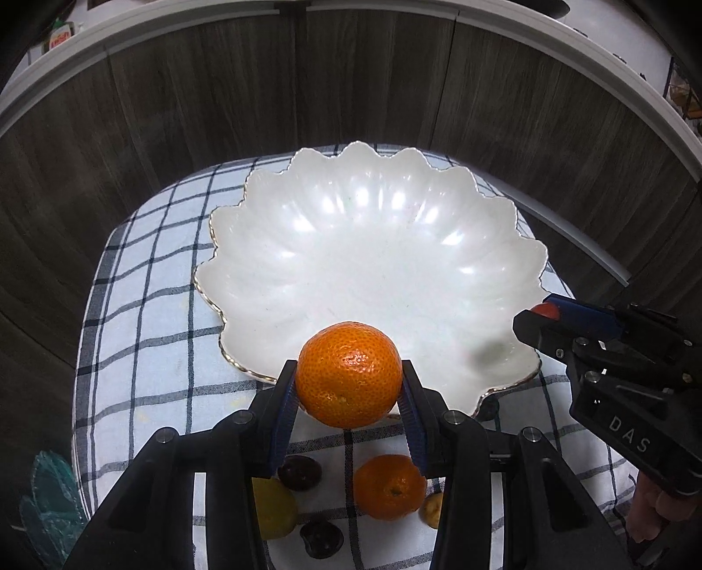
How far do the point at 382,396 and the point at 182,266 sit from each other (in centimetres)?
24.9

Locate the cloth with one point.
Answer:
(145, 351)

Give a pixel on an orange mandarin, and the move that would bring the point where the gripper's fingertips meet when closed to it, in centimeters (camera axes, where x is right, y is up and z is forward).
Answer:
[349, 373], offset (0.1, 0.8, -3.7)

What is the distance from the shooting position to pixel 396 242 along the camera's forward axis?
10.67 inches

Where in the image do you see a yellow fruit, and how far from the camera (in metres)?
(274, 509), 0.112 metres

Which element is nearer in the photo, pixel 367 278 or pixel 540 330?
pixel 540 330

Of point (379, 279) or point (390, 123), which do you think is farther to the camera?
point (390, 123)

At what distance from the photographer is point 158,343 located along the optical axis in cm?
19.6

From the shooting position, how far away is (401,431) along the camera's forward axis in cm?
17.6

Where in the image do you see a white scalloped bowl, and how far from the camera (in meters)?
(373, 246), 0.267 meters

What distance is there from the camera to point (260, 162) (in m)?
0.356

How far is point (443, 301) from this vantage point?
232 mm

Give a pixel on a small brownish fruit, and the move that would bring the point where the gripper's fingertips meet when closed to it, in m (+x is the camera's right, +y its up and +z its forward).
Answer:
[432, 509], offset (0.056, -0.102, -0.001)

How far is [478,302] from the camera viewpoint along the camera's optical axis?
226 mm

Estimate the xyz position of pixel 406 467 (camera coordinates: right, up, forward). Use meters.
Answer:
(0.035, -0.100, 0.135)

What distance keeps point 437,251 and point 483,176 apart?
365 mm

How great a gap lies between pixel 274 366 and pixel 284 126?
0.688m

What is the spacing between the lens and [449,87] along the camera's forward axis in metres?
0.374

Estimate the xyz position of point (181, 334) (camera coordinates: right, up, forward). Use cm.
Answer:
(-14.7, -3.1, 20.5)

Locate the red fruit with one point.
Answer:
[546, 309]

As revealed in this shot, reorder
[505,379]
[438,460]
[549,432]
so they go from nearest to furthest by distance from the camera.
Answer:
[438,460]
[505,379]
[549,432]

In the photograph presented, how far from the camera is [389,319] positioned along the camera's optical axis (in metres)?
0.221

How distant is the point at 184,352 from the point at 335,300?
0.457 ft
